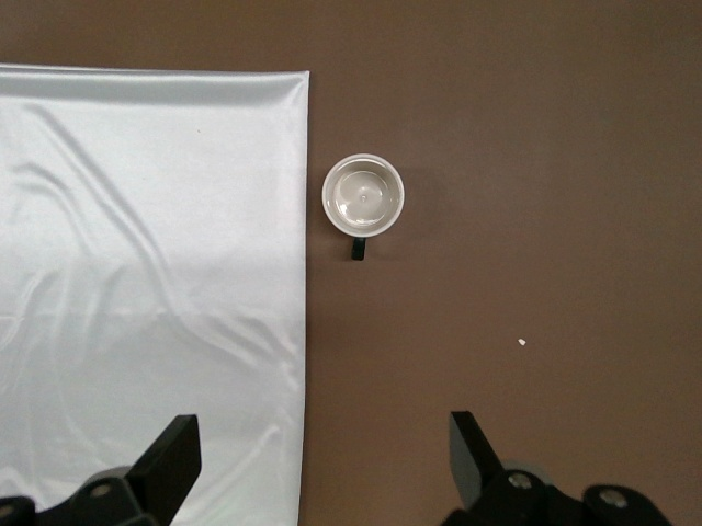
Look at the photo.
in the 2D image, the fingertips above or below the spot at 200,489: Above.
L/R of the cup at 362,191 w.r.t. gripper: Right.
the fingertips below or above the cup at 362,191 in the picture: Below.
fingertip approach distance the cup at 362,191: 41.9 cm.
